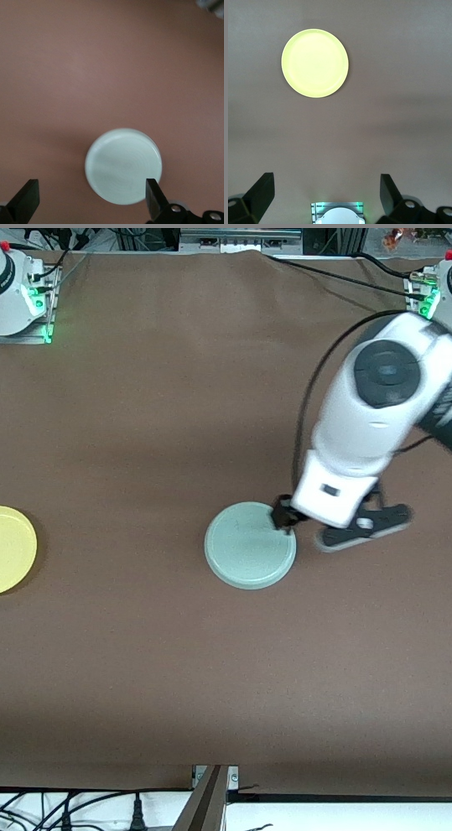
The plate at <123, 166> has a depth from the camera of 41.0 centimeters.
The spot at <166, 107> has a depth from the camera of 43.3 centimeters.
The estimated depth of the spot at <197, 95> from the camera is 43.9 centimeters.
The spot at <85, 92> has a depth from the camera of 40.9 centimeters.
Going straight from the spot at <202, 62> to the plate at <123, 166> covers 30.6 centimeters.
